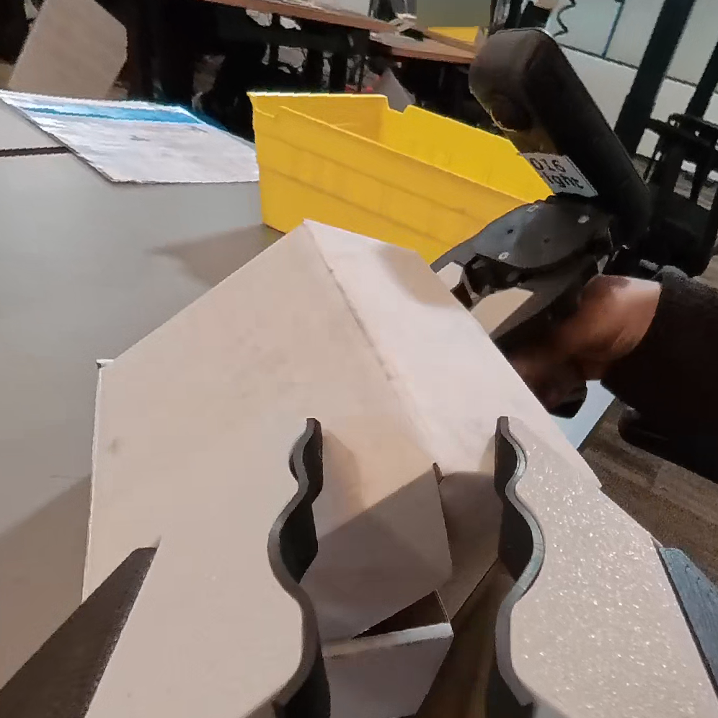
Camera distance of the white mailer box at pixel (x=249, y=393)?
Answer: Roughly 18.2 centimetres.
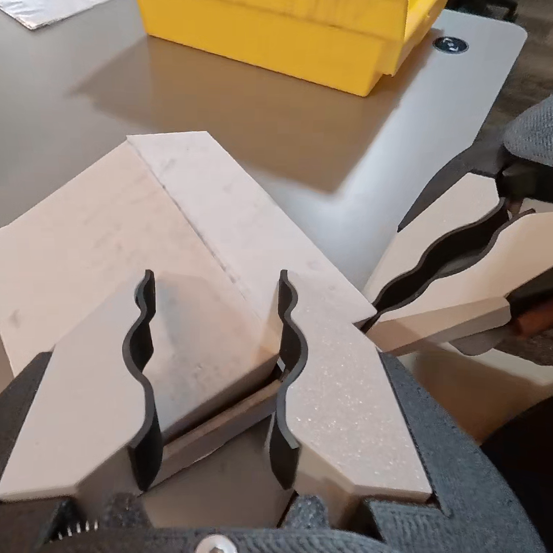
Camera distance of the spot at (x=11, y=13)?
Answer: Roughly 43.7 centimetres.
